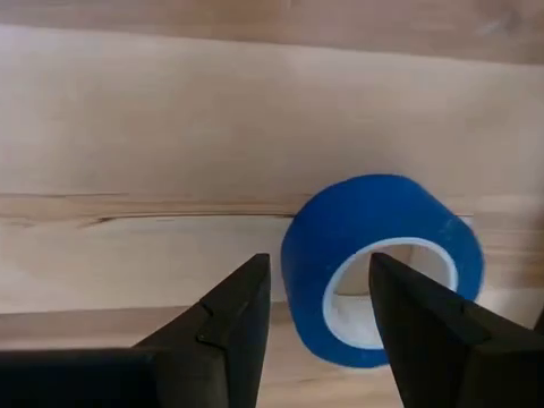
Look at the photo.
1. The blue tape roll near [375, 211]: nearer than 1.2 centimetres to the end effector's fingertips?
no
